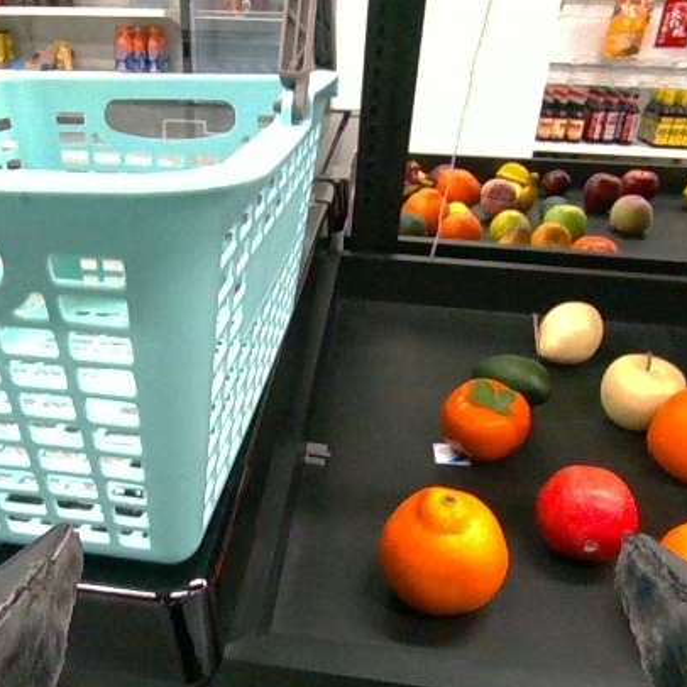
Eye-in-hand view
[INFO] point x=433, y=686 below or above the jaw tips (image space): below
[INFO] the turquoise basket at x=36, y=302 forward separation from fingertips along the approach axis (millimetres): 139
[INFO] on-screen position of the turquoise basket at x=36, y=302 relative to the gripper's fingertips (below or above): above
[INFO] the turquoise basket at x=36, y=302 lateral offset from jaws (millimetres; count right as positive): -94
